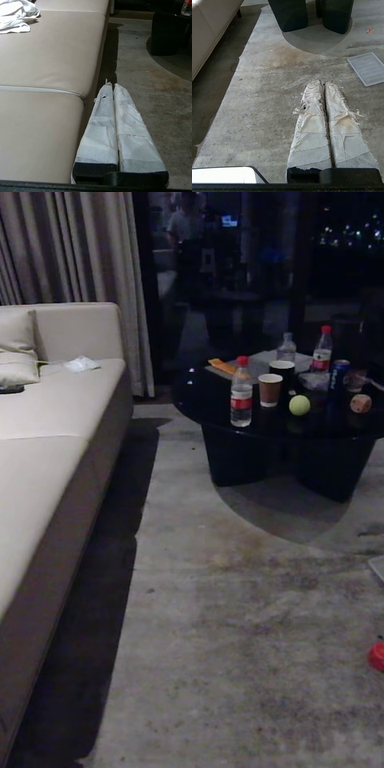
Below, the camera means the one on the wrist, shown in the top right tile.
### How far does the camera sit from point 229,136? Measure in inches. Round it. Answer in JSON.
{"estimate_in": 36}

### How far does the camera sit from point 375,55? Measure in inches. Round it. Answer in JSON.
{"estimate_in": 43}

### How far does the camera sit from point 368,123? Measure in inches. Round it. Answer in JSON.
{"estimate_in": 31}

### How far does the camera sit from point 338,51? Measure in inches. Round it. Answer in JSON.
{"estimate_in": 47}

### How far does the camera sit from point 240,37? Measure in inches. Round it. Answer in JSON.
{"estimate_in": 63}

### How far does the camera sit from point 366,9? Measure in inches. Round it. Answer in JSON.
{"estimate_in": 61}

